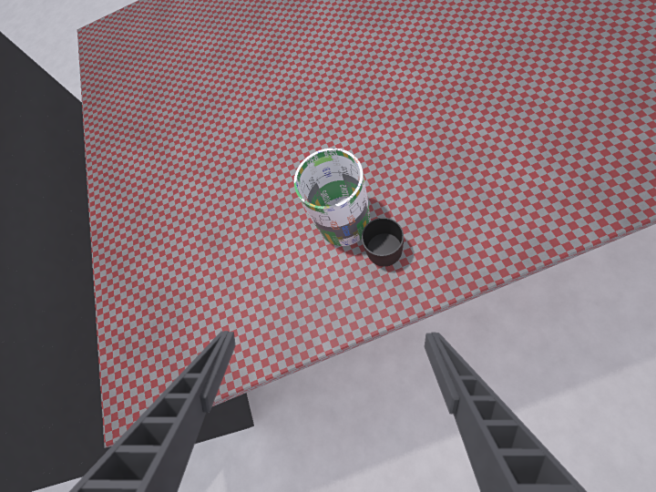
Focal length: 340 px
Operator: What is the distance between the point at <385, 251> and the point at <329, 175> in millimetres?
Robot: 117 millimetres.
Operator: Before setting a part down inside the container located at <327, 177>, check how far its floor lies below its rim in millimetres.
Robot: 100 millimetres.
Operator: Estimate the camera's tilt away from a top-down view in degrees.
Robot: 25°.
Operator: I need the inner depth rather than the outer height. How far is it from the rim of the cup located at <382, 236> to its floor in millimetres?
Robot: 41 millimetres.
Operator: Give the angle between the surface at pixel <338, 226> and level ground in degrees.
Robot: 89°.
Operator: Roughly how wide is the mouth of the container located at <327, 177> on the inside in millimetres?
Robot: 69 millimetres.
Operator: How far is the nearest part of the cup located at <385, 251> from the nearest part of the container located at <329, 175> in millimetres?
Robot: 7 millimetres.
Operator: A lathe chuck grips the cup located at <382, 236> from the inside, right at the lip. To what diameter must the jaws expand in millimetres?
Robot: 45 millimetres.
